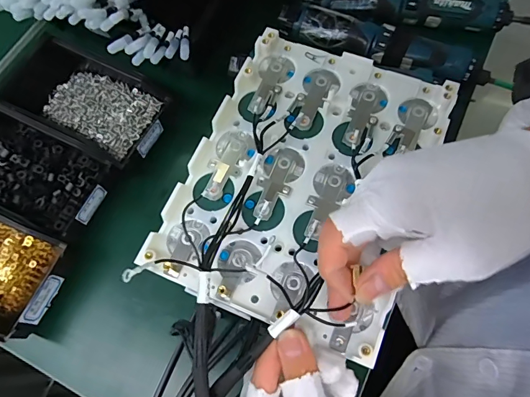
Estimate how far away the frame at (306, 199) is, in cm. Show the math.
Endpoints: (351, 52), (261, 321)
Real size: about 21.8 cm
Size in pixels = sqrt((351 - 261)^2 + (321 - 52)^2) = 284 px
Focal length: about 390 px
Distance = focal length * real size / size in pixels = 390 * 21.8 / 284 = 29.9 cm
